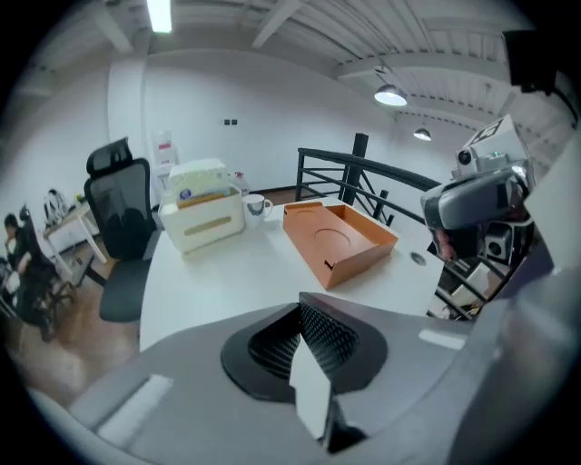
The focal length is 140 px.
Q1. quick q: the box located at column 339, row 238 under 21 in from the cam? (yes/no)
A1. Yes.

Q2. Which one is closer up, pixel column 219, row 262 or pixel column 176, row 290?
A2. The closer one is pixel column 176, row 290.

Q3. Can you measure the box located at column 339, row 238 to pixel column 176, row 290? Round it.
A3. That's roughly 15 in.

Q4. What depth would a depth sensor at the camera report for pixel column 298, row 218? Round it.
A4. The camera is 14 in from pixel column 298, row 218.

